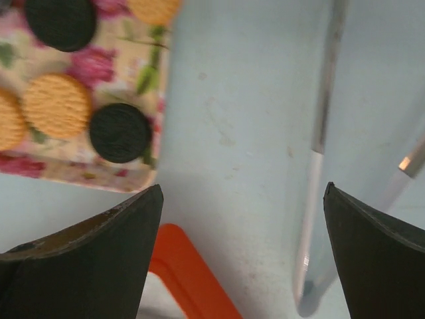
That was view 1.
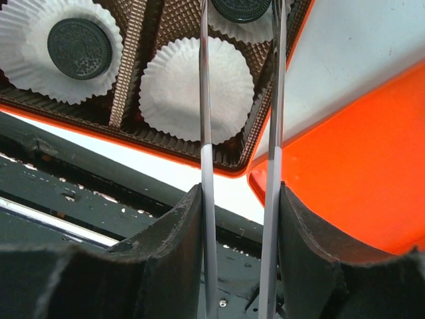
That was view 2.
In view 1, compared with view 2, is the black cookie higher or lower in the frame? lower
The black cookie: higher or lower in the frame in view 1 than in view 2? lower
